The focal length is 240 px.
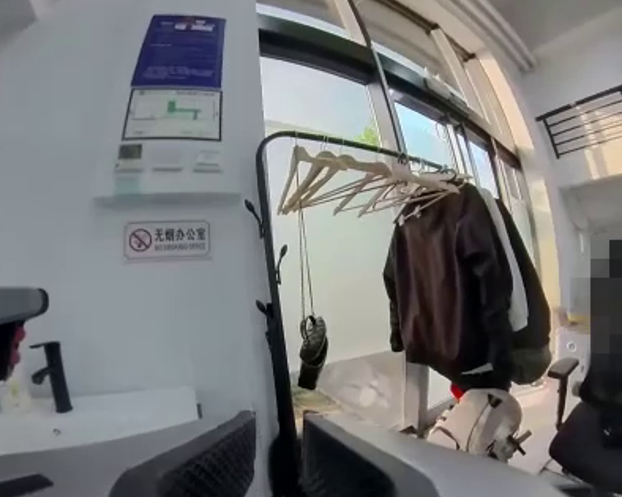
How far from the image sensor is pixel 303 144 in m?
0.80

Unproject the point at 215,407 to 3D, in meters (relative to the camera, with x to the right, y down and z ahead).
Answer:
(-0.272, 0.457, 0.553)

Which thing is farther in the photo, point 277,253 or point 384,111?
point 384,111

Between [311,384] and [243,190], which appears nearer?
[311,384]

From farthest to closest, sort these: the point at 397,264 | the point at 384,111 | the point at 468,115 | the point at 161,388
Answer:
the point at 468,115, the point at 384,111, the point at 397,264, the point at 161,388

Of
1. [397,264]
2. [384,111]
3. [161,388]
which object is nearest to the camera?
[161,388]

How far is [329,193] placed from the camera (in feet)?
2.80

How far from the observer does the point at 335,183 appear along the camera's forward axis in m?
0.91

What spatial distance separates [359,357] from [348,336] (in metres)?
0.17

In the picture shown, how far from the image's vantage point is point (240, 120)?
0.74 metres

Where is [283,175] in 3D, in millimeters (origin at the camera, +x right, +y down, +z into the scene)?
(-97, -267, 868)

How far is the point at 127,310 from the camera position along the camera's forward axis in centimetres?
51.9

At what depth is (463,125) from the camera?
80.59 inches

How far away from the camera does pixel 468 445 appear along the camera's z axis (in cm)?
75.1

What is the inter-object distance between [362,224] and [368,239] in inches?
3.08

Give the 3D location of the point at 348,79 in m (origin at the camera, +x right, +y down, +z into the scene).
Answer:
(0.287, -1.226, 1.608)

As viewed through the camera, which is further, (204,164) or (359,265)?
(359,265)

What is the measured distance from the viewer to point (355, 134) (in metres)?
1.51

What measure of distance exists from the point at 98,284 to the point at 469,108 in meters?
3.17

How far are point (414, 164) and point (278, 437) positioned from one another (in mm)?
1158

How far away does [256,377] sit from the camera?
0.62m

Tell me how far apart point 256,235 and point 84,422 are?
2.187 feet

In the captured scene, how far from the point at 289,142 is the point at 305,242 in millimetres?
399
